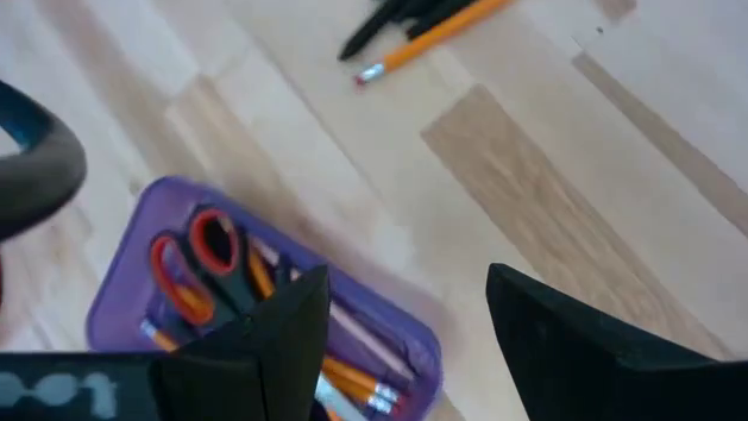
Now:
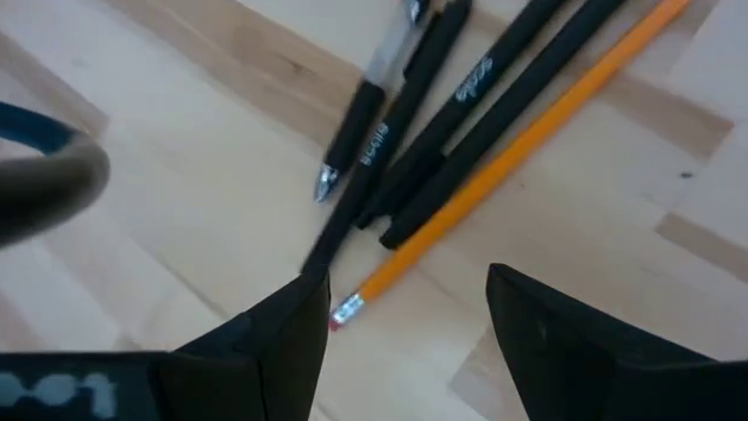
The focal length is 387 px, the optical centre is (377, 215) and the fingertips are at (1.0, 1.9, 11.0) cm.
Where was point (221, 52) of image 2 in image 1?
out of view
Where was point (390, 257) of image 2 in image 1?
[406, 46]
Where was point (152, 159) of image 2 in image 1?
out of view
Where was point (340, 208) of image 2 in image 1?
[387, 4]
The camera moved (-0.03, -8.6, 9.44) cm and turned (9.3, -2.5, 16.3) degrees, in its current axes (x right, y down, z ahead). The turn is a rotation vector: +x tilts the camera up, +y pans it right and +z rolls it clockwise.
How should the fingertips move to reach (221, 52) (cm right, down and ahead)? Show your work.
Match in image 1: out of view, so can't triangulate
Depth by eye ≈ 19.6 cm
Right of the camera = (x - centre x) * depth / focal length = (221 - 377) * 19.6 / 387 = -7.9 cm
Down from the camera = (y - centre y) * depth / focal length = (52 - 215) * 19.6 / 387 = -8.3 cm
From the fingertips = (right, down, depth) - fingertips = (-7.9, -8.3, 19.6) - (1.0, 1.9, 11.0) = (-8.9, -10.2, 8.6) cm
If I closed now, would that point be between the fingertips? no
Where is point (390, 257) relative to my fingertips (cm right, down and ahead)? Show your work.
Match in image 1: (406, 46)
Lens distortion: small
Without the rotation = (406, 46) rotated by (-9.3, 2.5, -16.3) degrees = (383, 112)
Shift in y = 112 - 257 = -145 px
Pixels from centre = 112 - 215 = -103 px
Depth = (focal length * move down - pixels from centre * move ahead) / shift = (387 * (-8.6) - (-103) * 9.44) / (-145) = (-3328.2 - (-972.32)) / (-145) = -2355.88 / (-145) = 16.2 cm
Right of the camera = (x - centre x) * depth / focal length = (390 - 377) * 16.2 / 387 = 0.5 cm
Down from the camera = (y - centre y) * depth / focal length = (257 - 215) * 16.2 / 387 = 1.8 cm
From the fingertips = (right, down, depth) - fingertips = (0.5, 1.8, 16.2) - (1.0, 1.9, 11.0) = (-0.5, -0.1, 5.2) cm
If I closed now, would that point be between the fingertips? no
